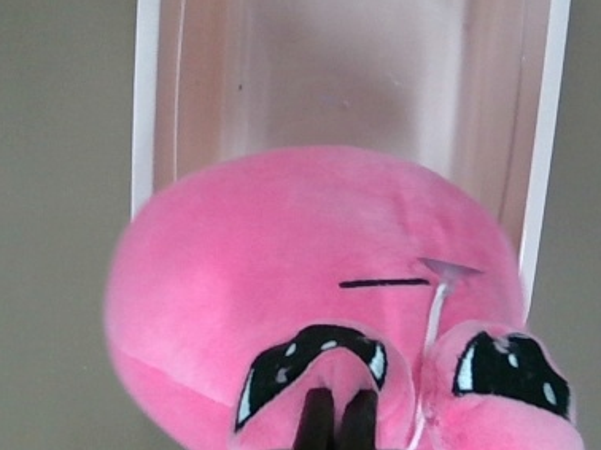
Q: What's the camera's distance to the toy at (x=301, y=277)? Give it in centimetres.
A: 21.0
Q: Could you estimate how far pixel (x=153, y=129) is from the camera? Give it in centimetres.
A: 34.5
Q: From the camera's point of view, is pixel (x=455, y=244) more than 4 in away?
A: yes
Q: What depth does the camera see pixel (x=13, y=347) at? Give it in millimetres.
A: 534
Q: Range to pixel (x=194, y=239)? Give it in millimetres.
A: 238
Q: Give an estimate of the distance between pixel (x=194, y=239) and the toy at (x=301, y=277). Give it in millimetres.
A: 50
